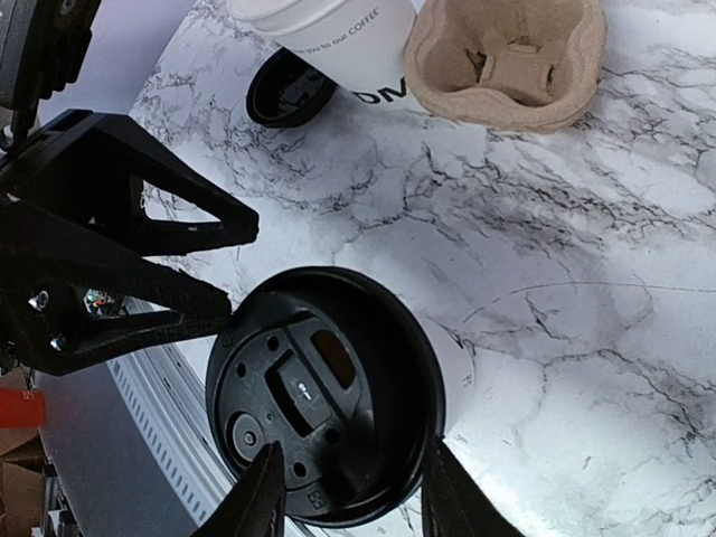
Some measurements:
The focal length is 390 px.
Need to know if the spot at pixel <425, 196> is further from the camera than the spot at pixel <482, 310>. True or false? Answer: True.
Using depth, how far is the spot at pixel <182, 120> from the spot at pixel <375, 161>? Use inches. Answer: 11.3 inches.
what is distance of the spot at pixel <649, 237> to the camera
Use inches. Answer: 6.2 inches.
For the spot at pixel <375, 161> and the spot at pixel <643, 199>, which is farther from the camera? Answer: The spot at pixel <375, 161>.
